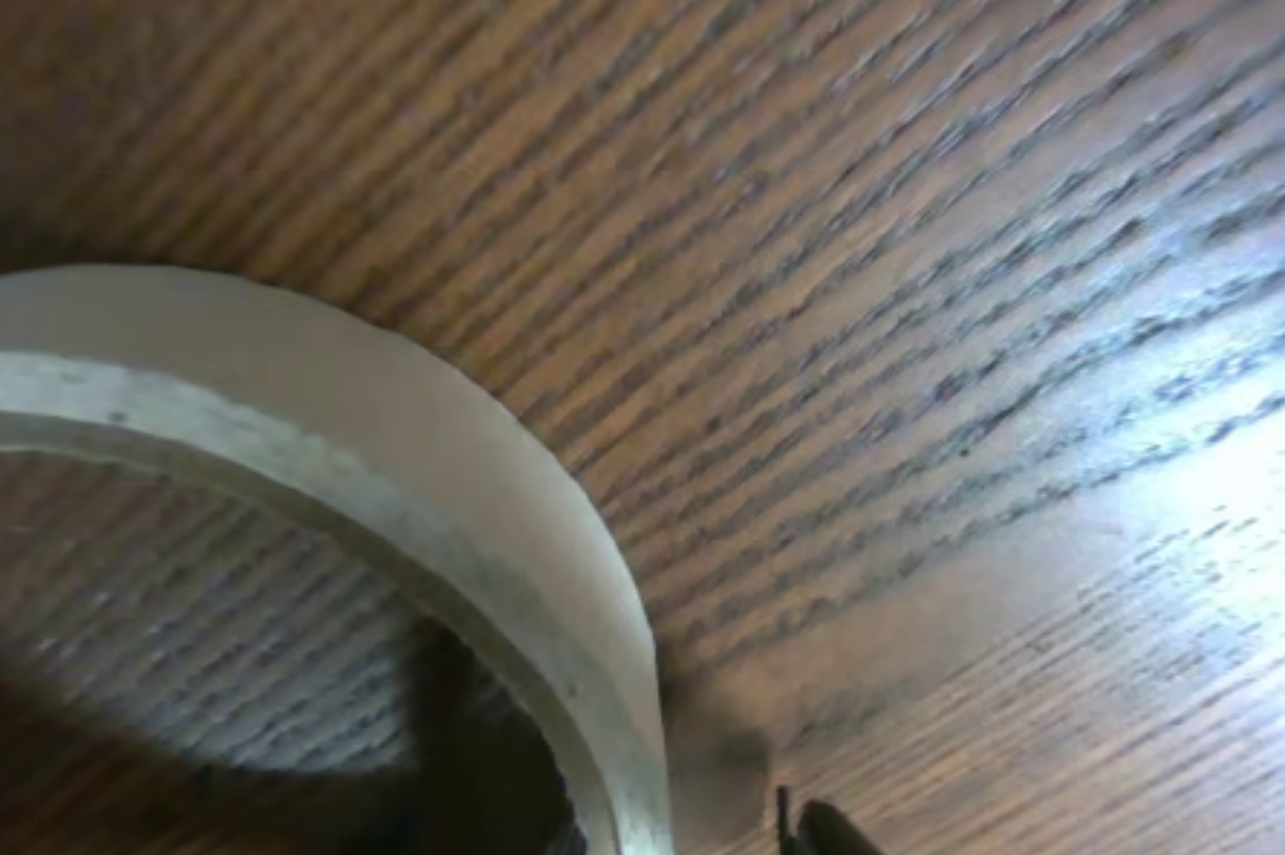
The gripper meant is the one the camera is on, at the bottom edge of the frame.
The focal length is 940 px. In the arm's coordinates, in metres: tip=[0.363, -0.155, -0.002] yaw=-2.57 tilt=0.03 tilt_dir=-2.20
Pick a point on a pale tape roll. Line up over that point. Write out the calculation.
Pale tape roll: at (189, 374)
Going straight down, the gripper lands at: (604, 846)
Gap right in the image ≈ -0.025 m
Gap up in the image ≈ 0.054 m
Image right, in the arm's axes = (cos(yaw), sin(yaw)) = (cos(-2.57), sin(-2.57)) = (-0.841, -0.541)
Image up, in the arm's axes = (-sin(yaw), cos(yaw)) = (0.541, -0.841)
Move = gap right * image right + gap up * image up = -0.025 * (-0.841, -0.541) + 0.054 * (0.541, -0.841) = (0.050, -0.032) m
New position = tip + move = (0.363, -0.155) + (0.050, -0.032) = (0.413, -0.187) m
Length of the move = sqrt(0.050^2 + (-0.032)^2) = 0.059 m
Lined up before the move (within 0.02 m)? 0.059 >= 0.02, so no
